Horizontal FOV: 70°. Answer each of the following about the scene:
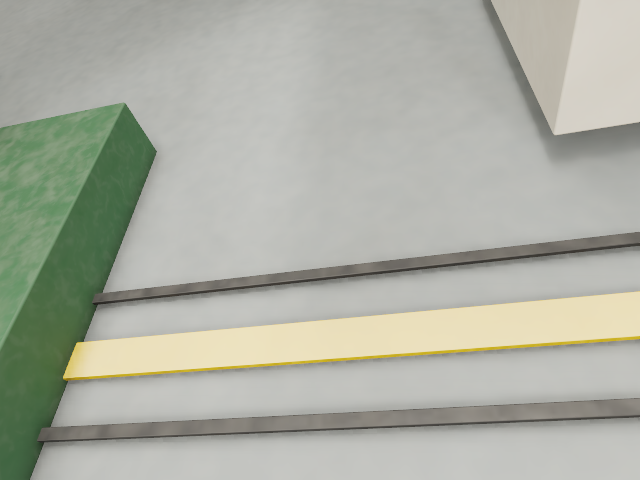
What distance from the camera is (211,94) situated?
134.4 cm

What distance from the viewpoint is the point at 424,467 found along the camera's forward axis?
1.978 feet

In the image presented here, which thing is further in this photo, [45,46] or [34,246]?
[45,46]

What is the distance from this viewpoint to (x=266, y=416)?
2.218ft

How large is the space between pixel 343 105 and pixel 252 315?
2.005 ft

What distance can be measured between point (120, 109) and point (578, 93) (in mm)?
960

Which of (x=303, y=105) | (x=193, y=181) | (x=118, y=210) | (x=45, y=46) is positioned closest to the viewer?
(x=118, y=210)

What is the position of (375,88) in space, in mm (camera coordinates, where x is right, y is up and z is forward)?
(143, 389, 1169)

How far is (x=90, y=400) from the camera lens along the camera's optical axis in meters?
0.786

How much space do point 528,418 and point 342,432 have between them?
0.251 meters

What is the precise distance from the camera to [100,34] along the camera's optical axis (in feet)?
6.085

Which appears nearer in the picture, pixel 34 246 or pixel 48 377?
pixel 48 377

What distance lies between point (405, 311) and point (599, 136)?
0.536 metres

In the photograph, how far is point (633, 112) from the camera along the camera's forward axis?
76.6 cm

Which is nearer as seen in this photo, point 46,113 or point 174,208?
point 174,208

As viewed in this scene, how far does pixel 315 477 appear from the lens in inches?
24.65

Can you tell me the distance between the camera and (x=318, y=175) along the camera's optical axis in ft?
3.319

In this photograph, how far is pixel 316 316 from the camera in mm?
786

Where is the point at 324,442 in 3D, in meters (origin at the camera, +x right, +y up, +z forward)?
(0.006, -0.290, 0.652)

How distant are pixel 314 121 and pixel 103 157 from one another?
496 mm

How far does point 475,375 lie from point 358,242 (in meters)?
0.320

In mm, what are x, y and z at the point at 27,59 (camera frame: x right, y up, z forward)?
(-1202, 741, 1870)

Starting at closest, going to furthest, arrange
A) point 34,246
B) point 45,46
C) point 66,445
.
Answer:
point 66,445 < point 34,246 < point 45,46
